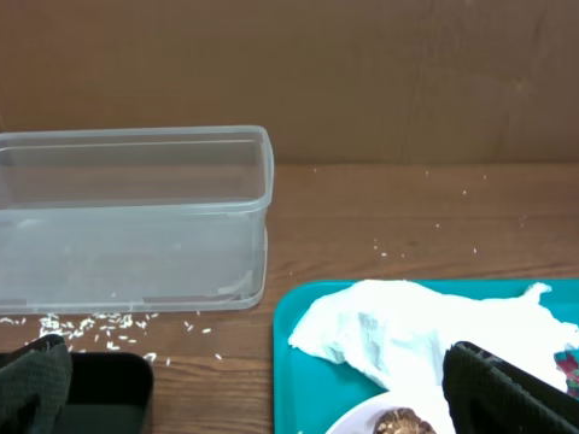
> Estimate the camera's range to the point at (461, 309). In centimeters, please. No need to be exact.
Looks like 28 cm.
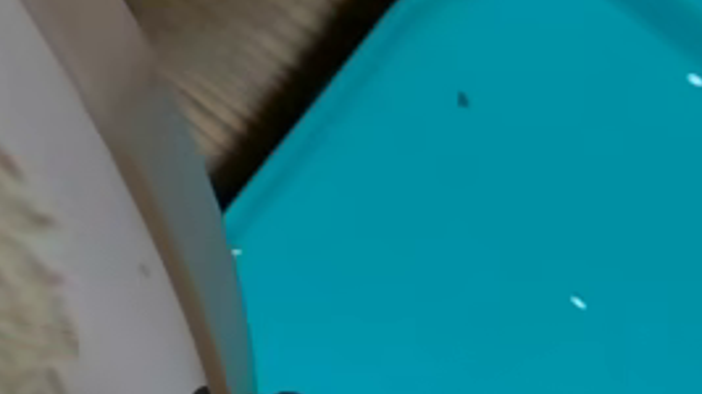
> Estimate the camera's range to the point at (243, 48). In centimeters, please. No need to be exact.
Looks like 21 cm.
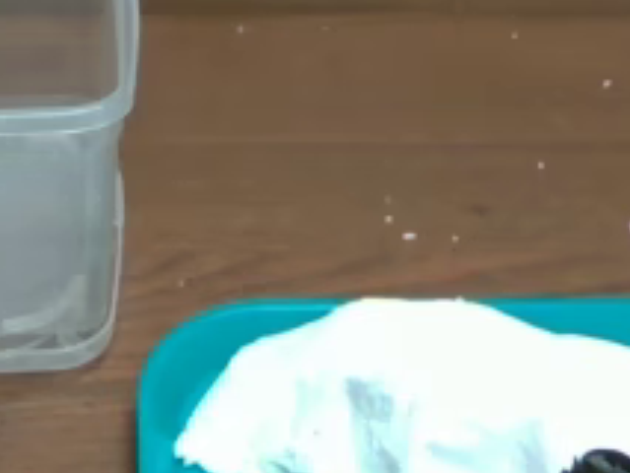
> Estimate the camera's range to the point at (338, 214). In centimeters, please. No need to be exact.
Looks like 43 cm.
